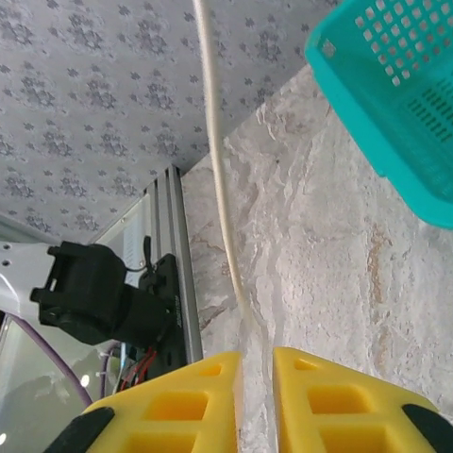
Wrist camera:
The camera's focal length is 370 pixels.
TCP lateral offset to the teal basket located at (439,87) (cm) = 17 right
gripper advance to level with the teal basket located at (439,87) (cm) = 29
